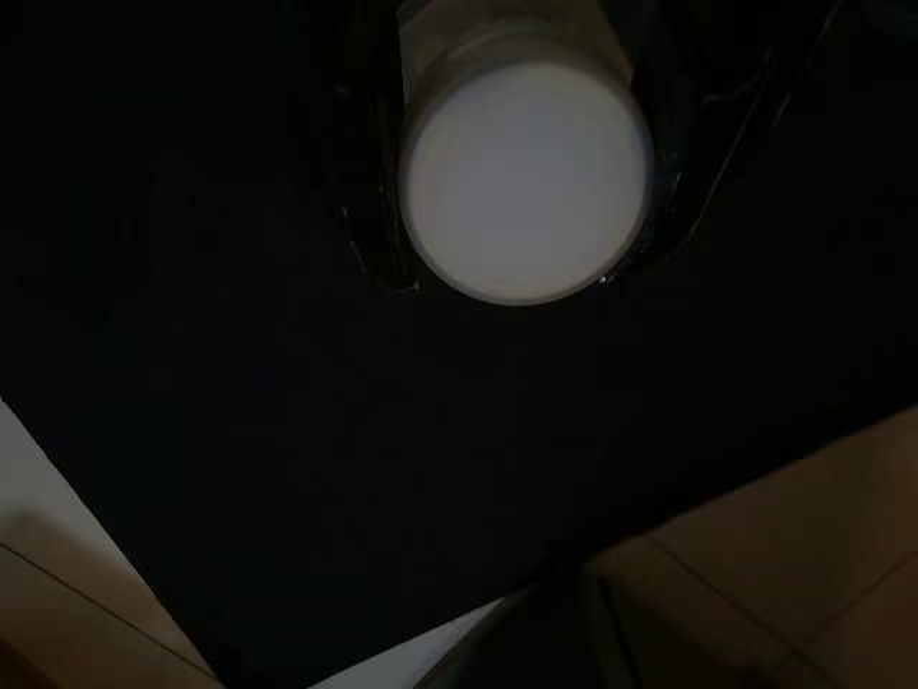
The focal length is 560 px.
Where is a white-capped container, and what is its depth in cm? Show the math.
Position in the image: (524, 178)
Opposite edges: (400, 152), (653, 152)
Apparent span = 653 − 400 = 253 px
True span ≈ 3.3 cm
Distance from the camera = focal length × true span / apparent span = 560 × 3.3 / 253 = 7.3 cm
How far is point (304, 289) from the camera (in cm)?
68.2
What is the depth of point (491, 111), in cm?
7.2
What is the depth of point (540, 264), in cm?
8.0
